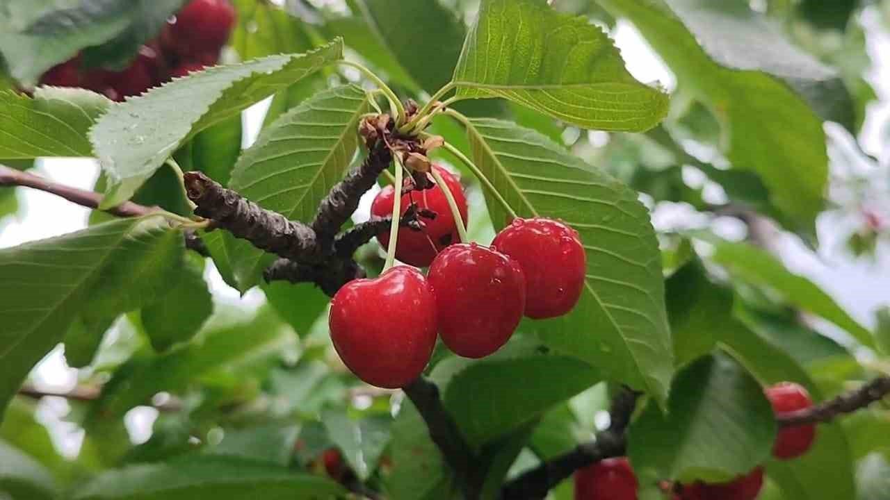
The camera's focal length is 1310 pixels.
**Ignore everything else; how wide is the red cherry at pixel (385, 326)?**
2.3 cm.

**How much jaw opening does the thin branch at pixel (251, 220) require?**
0.7 cm.

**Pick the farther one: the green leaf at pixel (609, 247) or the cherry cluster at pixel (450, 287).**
The green leaf.

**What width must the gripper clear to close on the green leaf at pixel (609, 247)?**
3.9 cm.

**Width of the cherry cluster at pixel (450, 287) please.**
5.2 cm.

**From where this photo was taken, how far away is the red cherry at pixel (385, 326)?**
24.4 cm.

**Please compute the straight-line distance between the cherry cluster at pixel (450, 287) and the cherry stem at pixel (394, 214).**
1.9 cm.

